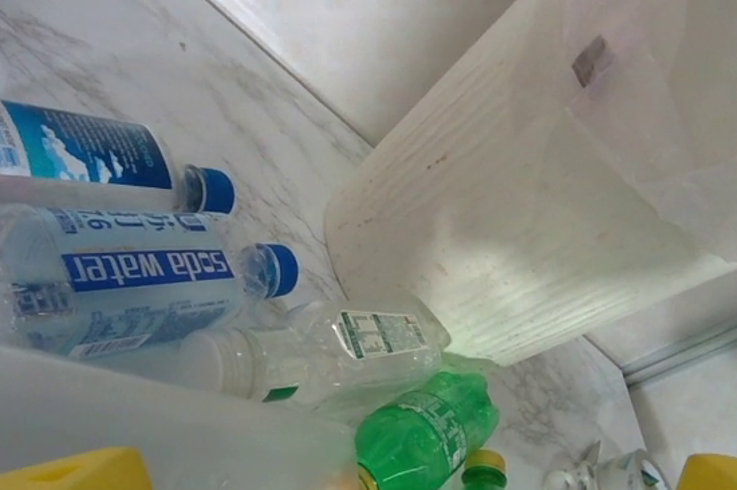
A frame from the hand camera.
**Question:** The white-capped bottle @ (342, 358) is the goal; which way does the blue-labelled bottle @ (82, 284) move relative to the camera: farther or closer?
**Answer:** farther

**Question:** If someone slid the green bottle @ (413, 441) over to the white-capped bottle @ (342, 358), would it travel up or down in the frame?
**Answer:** up

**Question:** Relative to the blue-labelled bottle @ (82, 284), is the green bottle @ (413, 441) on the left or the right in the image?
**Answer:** right

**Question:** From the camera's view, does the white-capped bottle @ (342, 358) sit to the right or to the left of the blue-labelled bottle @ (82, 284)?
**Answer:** right

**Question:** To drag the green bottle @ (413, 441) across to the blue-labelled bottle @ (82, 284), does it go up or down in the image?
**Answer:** up

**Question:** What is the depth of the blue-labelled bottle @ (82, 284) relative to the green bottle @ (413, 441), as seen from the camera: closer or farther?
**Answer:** closer

